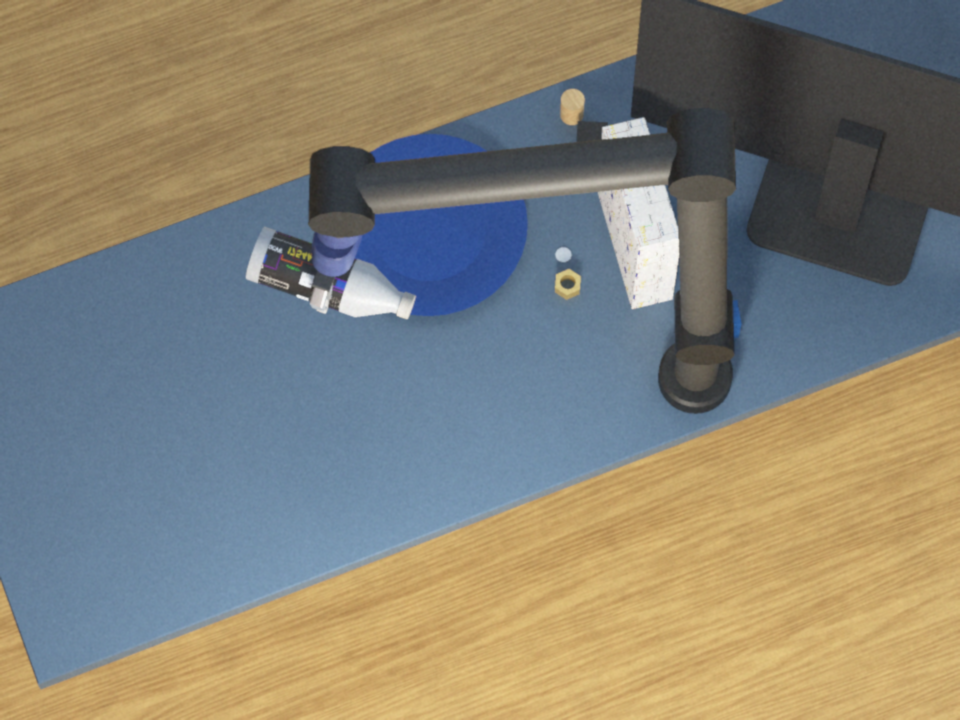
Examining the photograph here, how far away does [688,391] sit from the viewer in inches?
154.71

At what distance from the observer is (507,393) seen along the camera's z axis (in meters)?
3.967

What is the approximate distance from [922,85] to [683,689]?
1.350 m

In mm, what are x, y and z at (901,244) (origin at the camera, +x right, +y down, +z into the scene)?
(553, -151, 4025)

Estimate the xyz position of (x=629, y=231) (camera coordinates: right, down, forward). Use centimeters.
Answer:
(18.8, -16.1, 385.5)

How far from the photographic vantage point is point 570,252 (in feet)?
13.230

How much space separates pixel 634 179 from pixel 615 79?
2.770ft

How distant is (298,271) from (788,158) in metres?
0.714

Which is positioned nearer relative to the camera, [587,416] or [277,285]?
[277,285]

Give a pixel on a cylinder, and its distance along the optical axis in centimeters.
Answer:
[572, 106], 405.6 centimeters

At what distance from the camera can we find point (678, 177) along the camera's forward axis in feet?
10.719

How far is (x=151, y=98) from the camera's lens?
198.14 inches

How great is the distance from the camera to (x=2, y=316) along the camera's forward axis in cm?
400.9

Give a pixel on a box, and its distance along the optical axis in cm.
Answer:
(642, 232), 381.7 cm

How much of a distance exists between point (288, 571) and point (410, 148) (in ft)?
1.961

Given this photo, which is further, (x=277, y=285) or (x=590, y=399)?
(x=590, y=399)

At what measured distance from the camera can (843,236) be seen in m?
4.029

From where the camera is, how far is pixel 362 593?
474.1 cm

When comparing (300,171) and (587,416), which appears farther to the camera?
(300,171)
